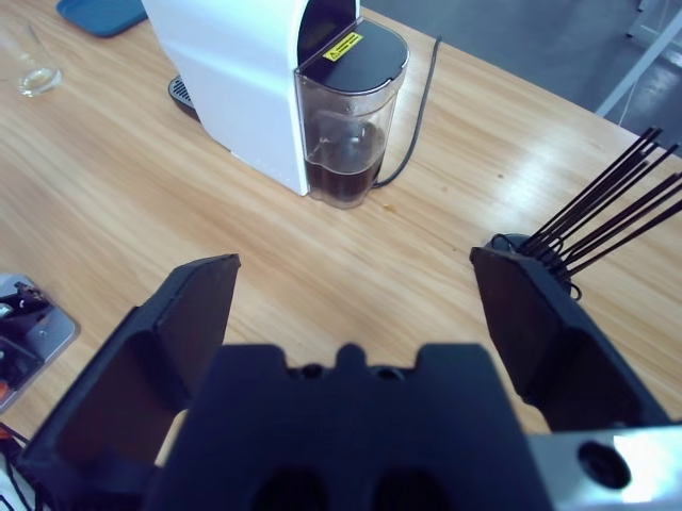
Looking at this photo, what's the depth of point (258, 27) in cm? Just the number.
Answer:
25.1
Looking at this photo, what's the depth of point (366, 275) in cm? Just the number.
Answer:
38.0
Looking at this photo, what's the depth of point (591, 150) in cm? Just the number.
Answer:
48.3
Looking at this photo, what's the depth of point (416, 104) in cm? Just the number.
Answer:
50.5
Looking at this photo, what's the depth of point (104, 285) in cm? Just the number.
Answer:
35.5
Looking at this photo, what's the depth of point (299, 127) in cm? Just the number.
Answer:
31.9
